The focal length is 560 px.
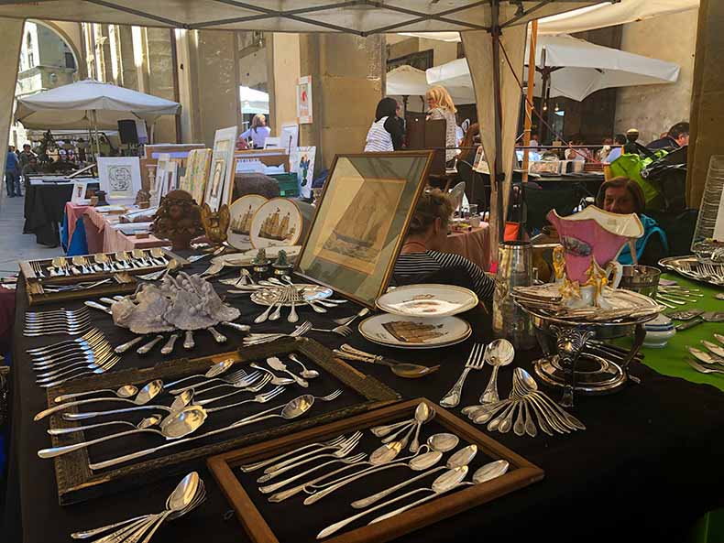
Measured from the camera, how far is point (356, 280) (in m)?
1.46

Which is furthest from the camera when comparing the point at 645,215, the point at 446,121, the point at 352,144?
the point at 352,144

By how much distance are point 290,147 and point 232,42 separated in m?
4.78

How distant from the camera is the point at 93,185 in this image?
674 centimetres

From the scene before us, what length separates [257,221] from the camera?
7.35 ft

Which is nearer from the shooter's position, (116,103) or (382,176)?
(382,176)

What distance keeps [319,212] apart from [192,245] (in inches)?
37.1

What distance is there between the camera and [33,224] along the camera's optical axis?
8164 millimetres

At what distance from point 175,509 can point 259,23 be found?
302 centimetres

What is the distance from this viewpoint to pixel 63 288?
1.63 meters

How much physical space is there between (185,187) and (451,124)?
10.9 feet

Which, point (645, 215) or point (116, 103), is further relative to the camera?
point (116, 103)

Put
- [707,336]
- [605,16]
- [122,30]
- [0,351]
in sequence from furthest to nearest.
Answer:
[122,30] > [605,16] > [0,351] > [707,336]

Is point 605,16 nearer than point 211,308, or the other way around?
point 211,308

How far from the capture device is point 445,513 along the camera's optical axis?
628mm

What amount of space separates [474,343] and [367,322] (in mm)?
227

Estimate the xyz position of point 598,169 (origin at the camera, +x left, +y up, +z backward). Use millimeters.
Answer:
(-2713, 1165, -6469)

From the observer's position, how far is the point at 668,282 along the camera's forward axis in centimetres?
180

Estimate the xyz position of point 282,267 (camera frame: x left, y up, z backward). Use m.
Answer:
(0.25, 0.01, -1.81)

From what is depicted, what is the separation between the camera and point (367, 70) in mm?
6297

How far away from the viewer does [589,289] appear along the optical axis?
0.91 meters

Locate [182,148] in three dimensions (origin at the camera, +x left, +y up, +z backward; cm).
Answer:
(150, 103, -474)

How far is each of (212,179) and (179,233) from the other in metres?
0.42
